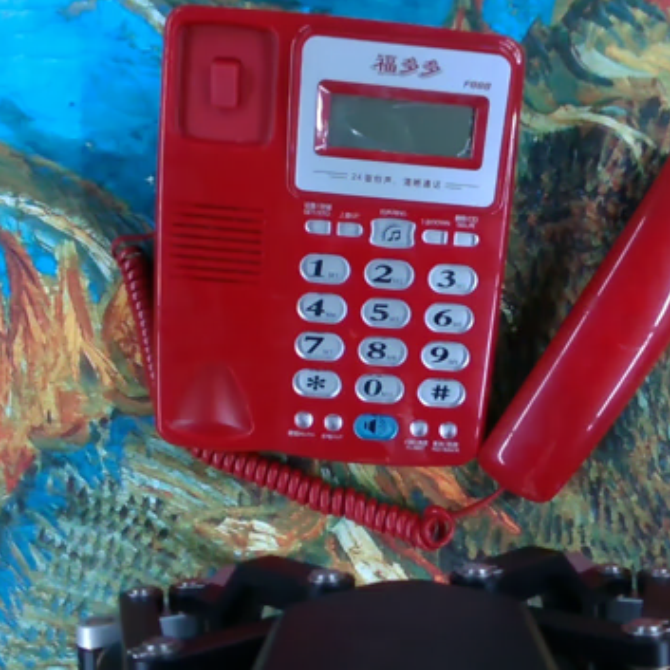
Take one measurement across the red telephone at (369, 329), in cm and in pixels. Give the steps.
Physical size: about 24.1 cm
Edge pixels: (299, 500), (492, 36)
Size in pixels = sqrt((492 - 299)^2 + (500 - 36)^2) = 503 px
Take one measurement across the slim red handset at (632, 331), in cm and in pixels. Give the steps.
Physical size: about 4.5 cm
Edge pixels: (581, 299), (661, 350)
Size in pixels = sqrt((661 - 581)^2 + (350 - 299)^2) = 95 px
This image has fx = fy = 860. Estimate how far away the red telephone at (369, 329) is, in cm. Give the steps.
Depth = focal length * physical size / size in pixels = 860 * 24.1 / 503 = 41.2 cm
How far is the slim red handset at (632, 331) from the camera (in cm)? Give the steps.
Depth = focal length * physical size / size in pixels = 860 * 4.5 / 95 = 40.7 cm
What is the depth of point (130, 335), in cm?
44.1
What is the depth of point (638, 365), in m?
0.410
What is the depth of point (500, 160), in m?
0.390
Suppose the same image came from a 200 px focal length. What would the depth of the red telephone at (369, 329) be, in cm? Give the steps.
Depth = focal length * physical size / size in pixels = 200 * 24.1 / 503 = 9.6 cm
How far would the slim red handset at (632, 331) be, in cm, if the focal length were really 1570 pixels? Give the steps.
Depth = focal length * physical size / size in pixels = 1570 * 4.5 / 95 = 74.4 cm
